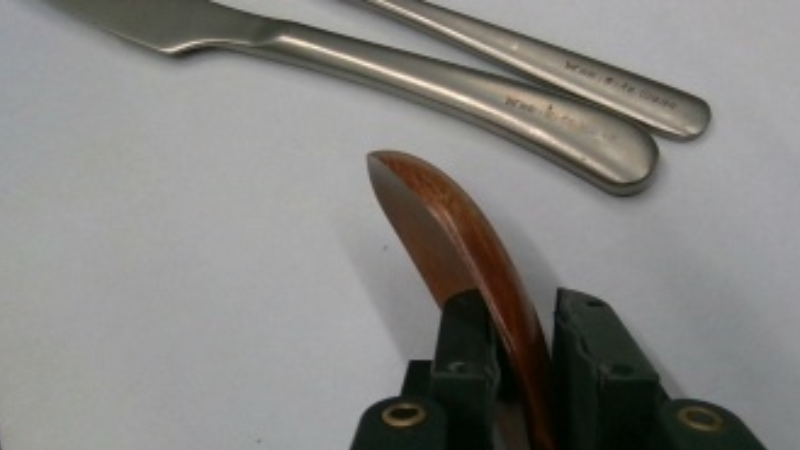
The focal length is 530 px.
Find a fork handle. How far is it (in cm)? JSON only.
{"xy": [562, 66], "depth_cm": 13.5}
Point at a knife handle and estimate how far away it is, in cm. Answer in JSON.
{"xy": [441, 83], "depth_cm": 13.6}
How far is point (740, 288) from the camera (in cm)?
11.3
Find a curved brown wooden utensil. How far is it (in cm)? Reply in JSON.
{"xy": [441, 225], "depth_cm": 8.8}
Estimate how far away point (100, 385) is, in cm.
12.2
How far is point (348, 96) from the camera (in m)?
0.143
